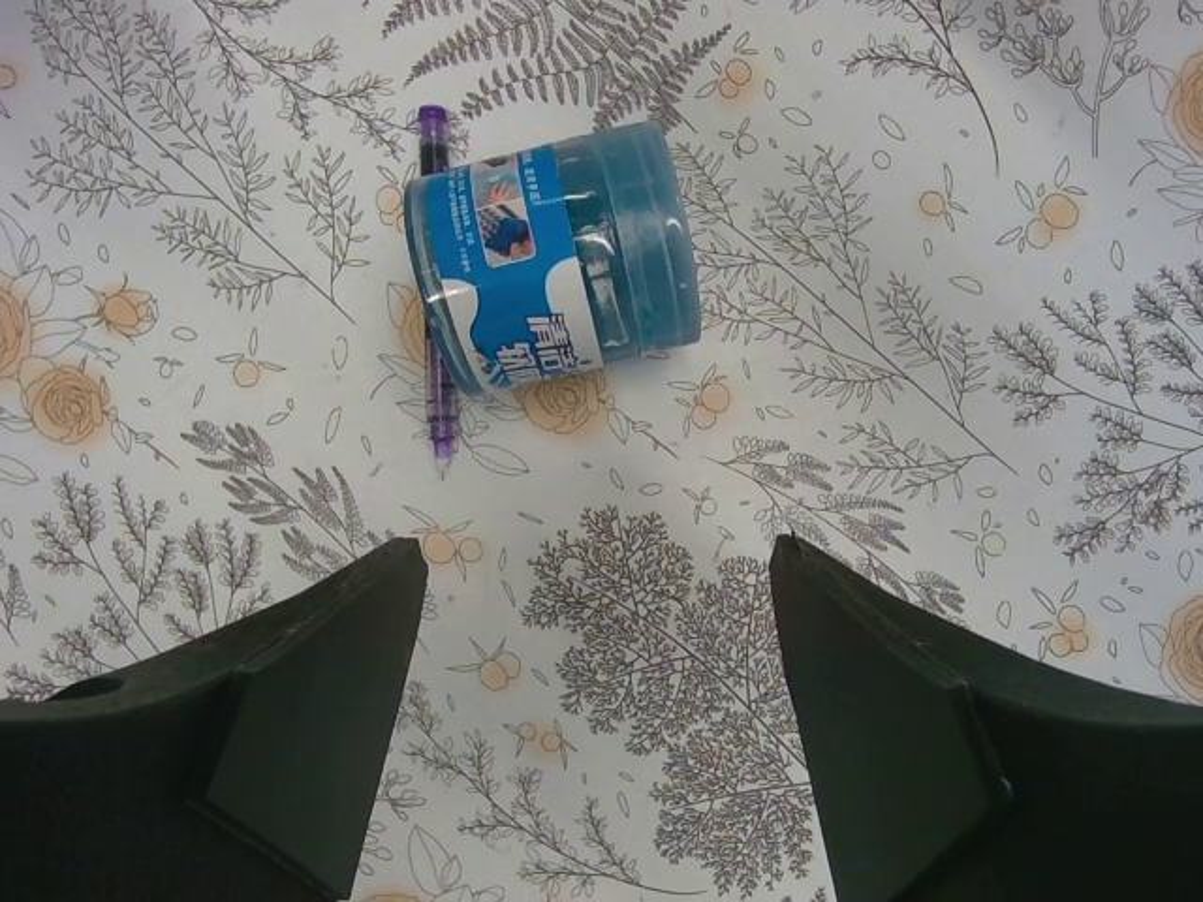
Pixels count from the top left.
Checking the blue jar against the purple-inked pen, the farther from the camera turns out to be the purple-inked pen.
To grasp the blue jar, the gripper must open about 3 inches.
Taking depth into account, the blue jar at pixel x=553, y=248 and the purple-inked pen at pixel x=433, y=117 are 4 inches apart.
